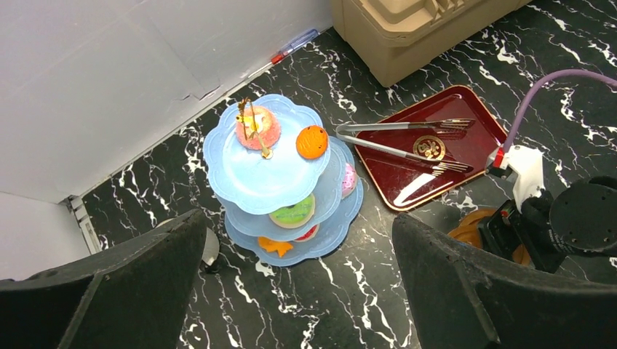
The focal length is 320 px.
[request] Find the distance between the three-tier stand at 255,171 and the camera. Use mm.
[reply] Approximately 388 mm.
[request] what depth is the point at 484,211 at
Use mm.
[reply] I'd say 512 mm.
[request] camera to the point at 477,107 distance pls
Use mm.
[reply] Depth: 569 mm.
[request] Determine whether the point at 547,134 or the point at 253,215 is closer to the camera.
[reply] Looks like the point at 253,215.
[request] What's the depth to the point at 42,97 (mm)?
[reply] Around 490 mm.
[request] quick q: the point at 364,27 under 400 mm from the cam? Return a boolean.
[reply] false
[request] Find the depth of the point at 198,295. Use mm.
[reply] It's about 561 mm away.
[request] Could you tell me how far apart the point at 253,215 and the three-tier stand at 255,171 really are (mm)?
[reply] My estimate is 101 mm.
